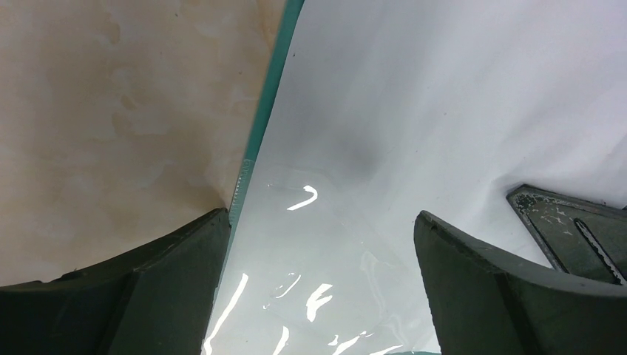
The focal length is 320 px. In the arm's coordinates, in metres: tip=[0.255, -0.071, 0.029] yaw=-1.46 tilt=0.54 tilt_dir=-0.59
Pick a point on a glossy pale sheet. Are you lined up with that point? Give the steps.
Glossy pale sheet: pixel (451, 101)
Where the gripper would land: (307, 201)
Error right in the picture ≈ 0.077 m
Error up in the picture ≈ 0.045 m
Picture right, in the arm's axes = (cos(yaw), sin(yaw)) = (cos(-1.46), sin(-1.46)) = (0.111, -0.994)
Picture up, in the arm's axes = (-sin(yaw), cos(yaw)) = (0.994, 0.111)
Move = error right · picture right + error up · picture up = 0.077 · (0.111, -0.994) + 0.045 · (0.994, 0.111) = (0.053, -0.072) m
Target = tip + move = (0.255, -0.071) + (0.053, -0.072) = (0.308, -0.143) m
Length of the move = √(0.053² + (-0.072)²) = 0.089 m
Lined up (within 0.02 m)? 0.089 ≥ 0.02, so no
